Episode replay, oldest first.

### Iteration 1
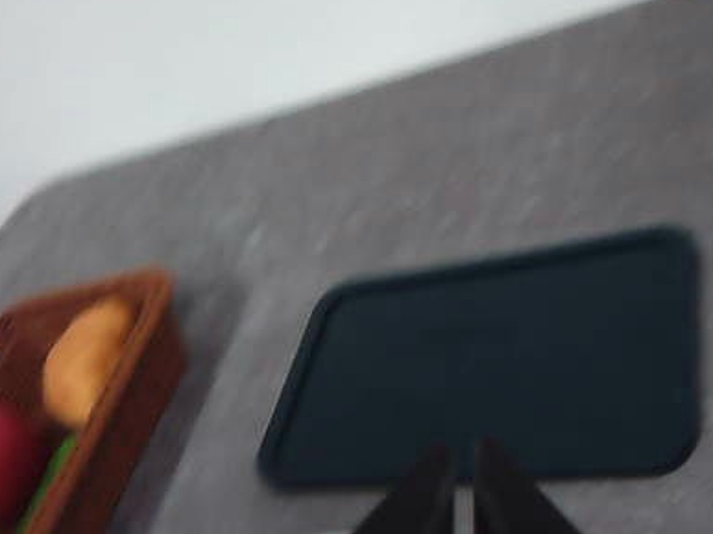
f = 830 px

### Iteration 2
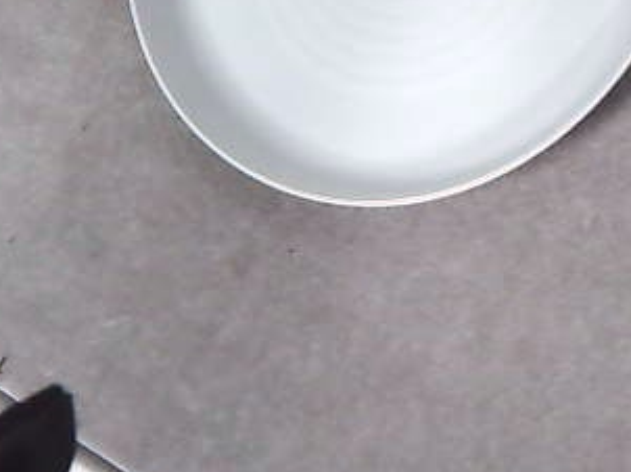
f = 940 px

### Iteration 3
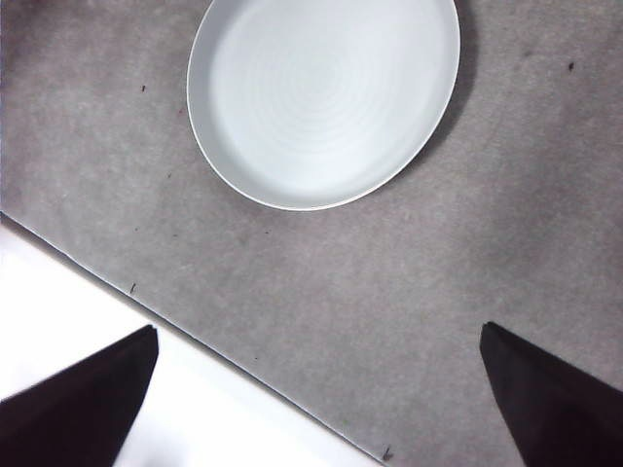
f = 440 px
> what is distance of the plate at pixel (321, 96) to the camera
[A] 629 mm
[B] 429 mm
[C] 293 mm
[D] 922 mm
C
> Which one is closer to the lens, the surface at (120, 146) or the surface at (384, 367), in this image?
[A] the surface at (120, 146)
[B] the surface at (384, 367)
B
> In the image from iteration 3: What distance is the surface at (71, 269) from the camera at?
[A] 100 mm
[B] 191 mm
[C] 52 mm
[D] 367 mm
D
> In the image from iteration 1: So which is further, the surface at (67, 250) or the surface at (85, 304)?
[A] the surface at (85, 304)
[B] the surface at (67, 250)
B
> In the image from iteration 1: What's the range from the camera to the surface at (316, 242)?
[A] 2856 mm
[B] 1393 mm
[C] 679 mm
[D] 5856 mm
C
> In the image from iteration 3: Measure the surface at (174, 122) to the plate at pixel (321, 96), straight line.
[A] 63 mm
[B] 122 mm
B
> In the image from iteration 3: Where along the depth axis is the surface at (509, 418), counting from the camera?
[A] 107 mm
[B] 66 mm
A
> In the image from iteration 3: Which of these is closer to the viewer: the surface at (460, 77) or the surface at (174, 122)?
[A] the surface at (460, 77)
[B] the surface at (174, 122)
A
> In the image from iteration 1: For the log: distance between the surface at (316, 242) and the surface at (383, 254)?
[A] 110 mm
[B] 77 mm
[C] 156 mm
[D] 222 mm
B
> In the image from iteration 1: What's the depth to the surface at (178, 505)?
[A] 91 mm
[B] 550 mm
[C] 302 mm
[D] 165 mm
B
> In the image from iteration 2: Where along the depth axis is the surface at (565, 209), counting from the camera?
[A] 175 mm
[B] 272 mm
B
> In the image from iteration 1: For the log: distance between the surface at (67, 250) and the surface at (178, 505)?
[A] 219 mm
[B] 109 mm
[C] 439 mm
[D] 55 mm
C
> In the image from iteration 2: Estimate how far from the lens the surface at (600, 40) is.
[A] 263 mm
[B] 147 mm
A
